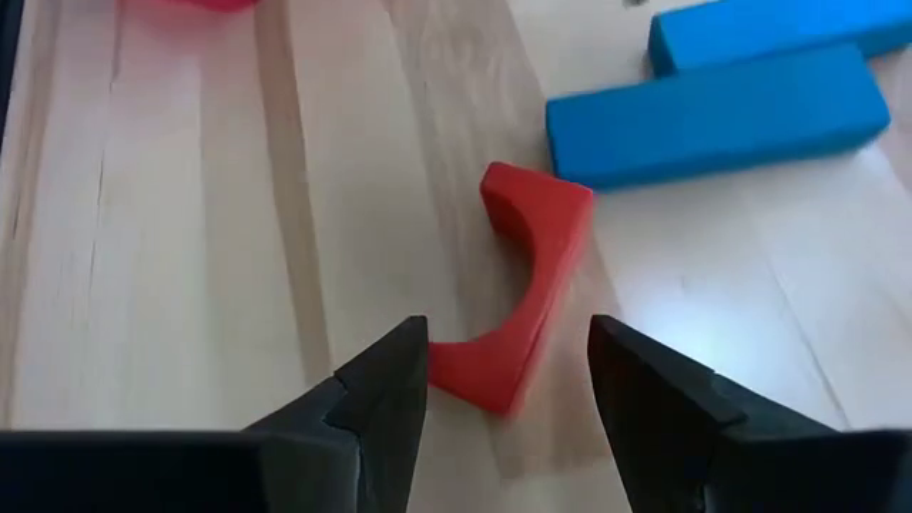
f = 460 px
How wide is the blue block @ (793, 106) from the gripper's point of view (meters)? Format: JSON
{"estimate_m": 0.030}
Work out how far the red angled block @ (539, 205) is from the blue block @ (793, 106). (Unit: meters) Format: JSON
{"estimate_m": 0.079}
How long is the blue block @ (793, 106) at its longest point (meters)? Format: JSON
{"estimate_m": 0.090}
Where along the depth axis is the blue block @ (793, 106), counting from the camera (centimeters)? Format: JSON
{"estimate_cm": 12.9}
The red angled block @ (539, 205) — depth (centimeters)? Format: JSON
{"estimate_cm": 12.2}
